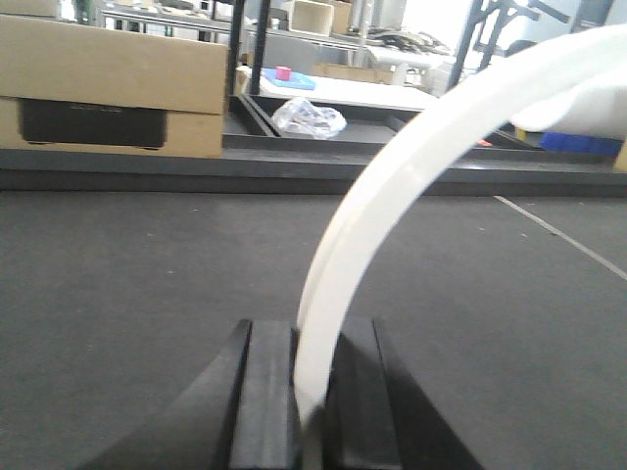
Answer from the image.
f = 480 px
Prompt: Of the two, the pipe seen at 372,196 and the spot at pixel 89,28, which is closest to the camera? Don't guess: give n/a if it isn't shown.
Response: Pretty sure it's the pipe seen at 372,196.

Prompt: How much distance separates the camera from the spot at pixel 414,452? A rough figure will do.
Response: 3 inches.

